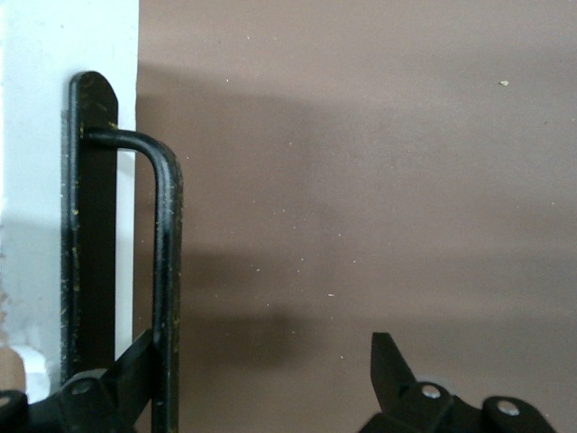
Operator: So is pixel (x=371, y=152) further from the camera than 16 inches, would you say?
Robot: No.
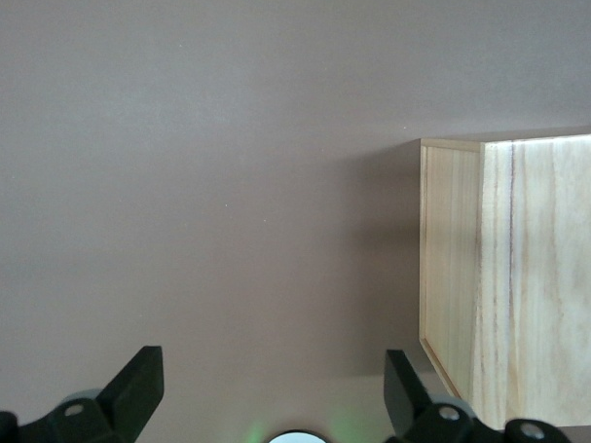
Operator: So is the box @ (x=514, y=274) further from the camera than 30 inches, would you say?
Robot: No.
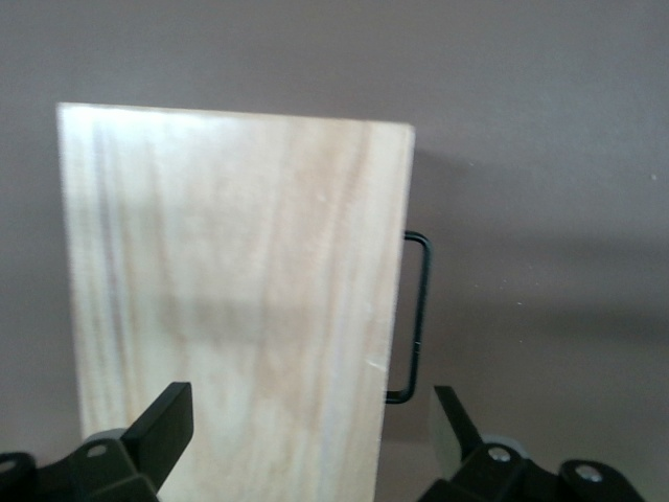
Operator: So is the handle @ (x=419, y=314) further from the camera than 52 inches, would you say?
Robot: No.
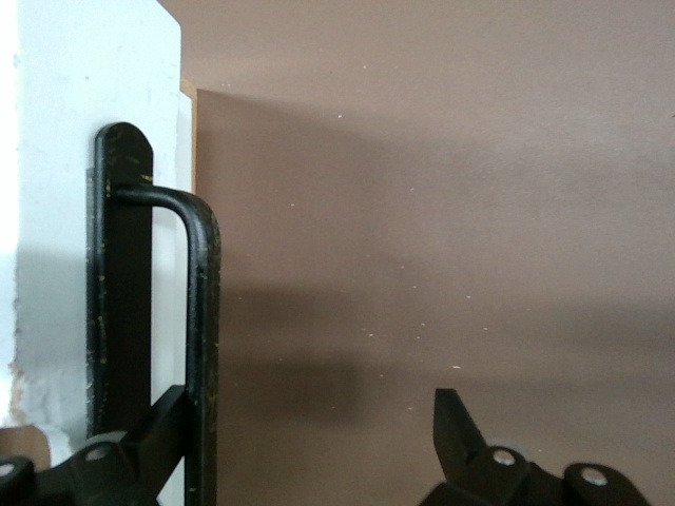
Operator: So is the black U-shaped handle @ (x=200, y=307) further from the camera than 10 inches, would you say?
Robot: No.
